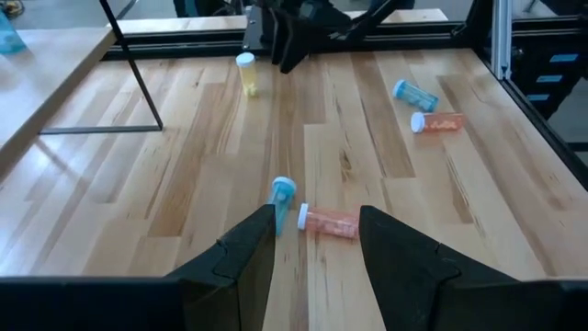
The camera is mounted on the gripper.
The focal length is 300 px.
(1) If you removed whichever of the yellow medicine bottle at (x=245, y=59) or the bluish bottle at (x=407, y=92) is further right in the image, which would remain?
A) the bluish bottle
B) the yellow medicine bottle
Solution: B
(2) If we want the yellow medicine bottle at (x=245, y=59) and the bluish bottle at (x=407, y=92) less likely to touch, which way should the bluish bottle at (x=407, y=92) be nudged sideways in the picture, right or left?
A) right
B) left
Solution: A
